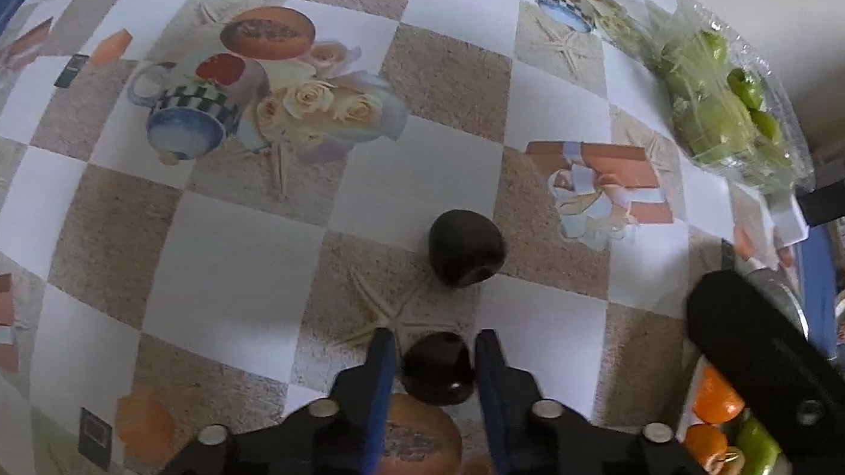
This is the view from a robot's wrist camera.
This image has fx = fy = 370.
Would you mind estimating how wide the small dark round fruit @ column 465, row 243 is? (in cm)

3 cm

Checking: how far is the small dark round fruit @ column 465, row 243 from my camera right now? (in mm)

131 mm

